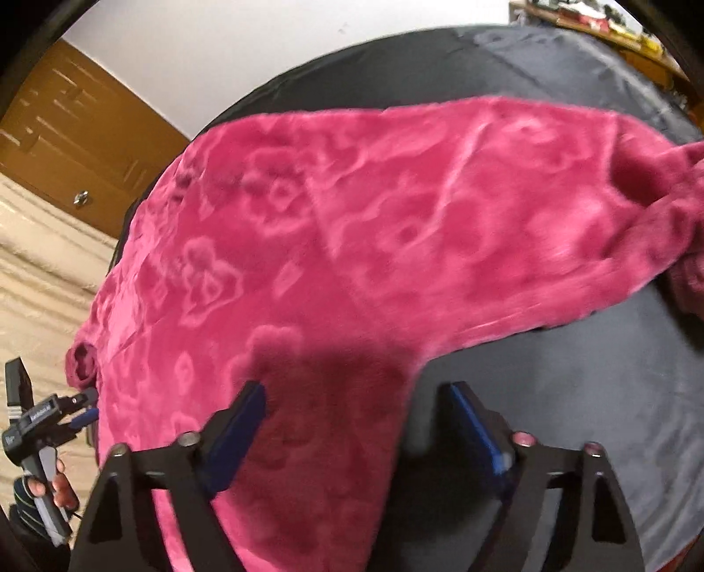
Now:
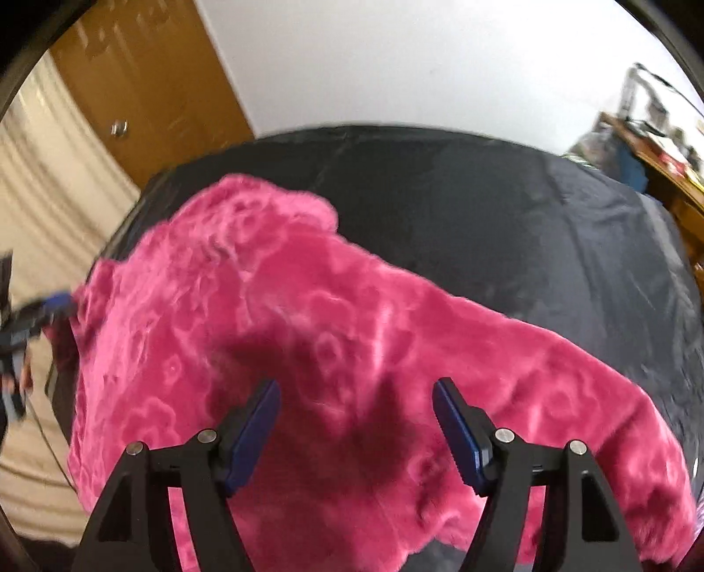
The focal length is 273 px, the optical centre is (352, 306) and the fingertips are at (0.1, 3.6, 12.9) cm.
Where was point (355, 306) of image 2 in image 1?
[293, 148]
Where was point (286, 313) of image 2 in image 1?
[237, 179]
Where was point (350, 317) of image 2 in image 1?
[292, 157]
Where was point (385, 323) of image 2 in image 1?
[324, 149]
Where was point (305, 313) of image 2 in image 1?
[250, 170]
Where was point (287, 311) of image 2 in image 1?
[238, 176]
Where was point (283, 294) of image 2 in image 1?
[230, 166]
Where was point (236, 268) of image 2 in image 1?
[196, 180]
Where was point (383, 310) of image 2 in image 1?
[317, 141]
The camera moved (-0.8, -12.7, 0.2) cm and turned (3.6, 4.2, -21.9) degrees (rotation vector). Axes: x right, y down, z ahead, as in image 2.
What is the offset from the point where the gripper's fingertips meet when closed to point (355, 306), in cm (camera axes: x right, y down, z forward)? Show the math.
Same point in image 1: (293, 148)
Lens distortion: too large to triangulate
Estimated depth ≈ 19.8 cm
Right of the camera = (x − centre x) × depth / focal length = (355 − 352) × 19.8 / 273 = 0.2 cm
Down from the camera = (y − centre y) × depth / focal length = (306 − 306) × 19.8 / 273 = 0.0 cm
From the fingertips = (right, down, depth) − fingertips = (0.2, 0.0, 19.8) − (0.1, 3.6, 12.9) = (0.1, -3.6, 6.9) cm
Would closing now pinch that exact spot? no
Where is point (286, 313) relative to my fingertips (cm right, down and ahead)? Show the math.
Same point in image 1: (237, 179)
Lens distortion: too large to triangulate
Estimated depth ≈ 20.4 cm
Right of the camera ≈ -5.1 cm
Down from the camera ≈ 0.5 cm
From the fingertips = (right, down, depth) − fingertips = (-5.1, 0.5, 20.4) − (0.1, 3.6, 12.9) = (-5.2, -3.1, 7.5) cm
Would closing now pinch that exact spot? no
